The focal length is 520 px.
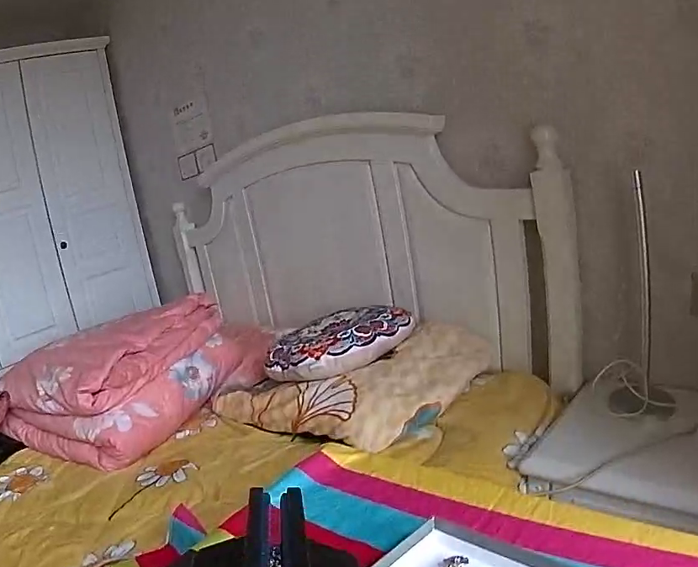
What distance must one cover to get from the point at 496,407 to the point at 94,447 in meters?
0.918

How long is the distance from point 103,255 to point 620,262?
83.04 inches

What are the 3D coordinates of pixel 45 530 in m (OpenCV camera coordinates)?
(-0.596, 0.475, 0.811)

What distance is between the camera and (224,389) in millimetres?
1325

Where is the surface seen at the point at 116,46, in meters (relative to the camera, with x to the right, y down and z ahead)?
(-1.069, -1.219, 2.183)

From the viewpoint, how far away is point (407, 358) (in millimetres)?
1150

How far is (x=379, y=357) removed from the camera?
1161 mm

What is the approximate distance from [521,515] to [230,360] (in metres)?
1.046

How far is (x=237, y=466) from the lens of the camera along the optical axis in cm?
100.6

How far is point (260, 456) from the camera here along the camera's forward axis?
1.037m

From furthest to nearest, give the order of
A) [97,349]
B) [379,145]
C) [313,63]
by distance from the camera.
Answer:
[313,63]
[379,145]
[97,349]

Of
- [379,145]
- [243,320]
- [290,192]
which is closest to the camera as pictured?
[379,145]

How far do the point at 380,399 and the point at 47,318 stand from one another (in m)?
1.730

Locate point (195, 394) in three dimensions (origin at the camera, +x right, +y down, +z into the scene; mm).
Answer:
(-389, 279, 1255)

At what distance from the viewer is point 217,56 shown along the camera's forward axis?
1725mm

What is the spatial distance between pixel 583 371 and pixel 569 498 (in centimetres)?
44.1

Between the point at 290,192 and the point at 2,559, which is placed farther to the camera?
the point at 290,192

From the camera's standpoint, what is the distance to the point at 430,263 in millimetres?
1312

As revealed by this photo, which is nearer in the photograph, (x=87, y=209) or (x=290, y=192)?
(x=290, y=192)

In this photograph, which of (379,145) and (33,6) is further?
(33,6)

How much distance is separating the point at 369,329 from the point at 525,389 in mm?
378

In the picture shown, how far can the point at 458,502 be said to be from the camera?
52.5 cm

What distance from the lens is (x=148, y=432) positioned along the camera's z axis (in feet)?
3.642
